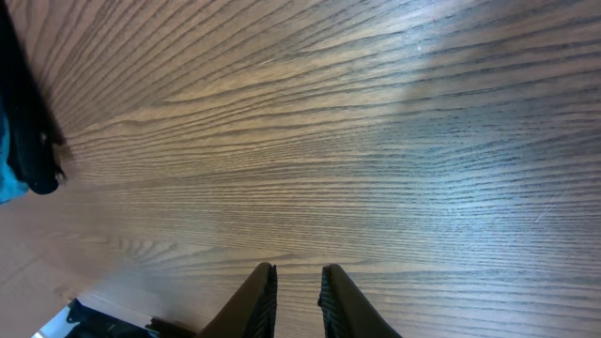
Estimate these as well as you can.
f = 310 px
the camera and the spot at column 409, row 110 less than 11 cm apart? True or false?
False
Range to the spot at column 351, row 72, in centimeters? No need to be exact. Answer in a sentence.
From where the picture was taken, the spot at column 351, row 72 is about 17 cm away.
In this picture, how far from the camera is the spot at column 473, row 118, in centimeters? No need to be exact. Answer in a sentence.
From where the picture was taken, the spot at column 473, row 118 is about 15 cm away.
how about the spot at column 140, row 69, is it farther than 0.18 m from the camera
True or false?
True
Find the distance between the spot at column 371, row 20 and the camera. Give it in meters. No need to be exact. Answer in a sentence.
The spot at column 371, row 20 is at a depth of 0.15 m.
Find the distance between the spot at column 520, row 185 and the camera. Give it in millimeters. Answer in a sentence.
The range from the camera to the spot at column 520, row 185 is 160 mm.
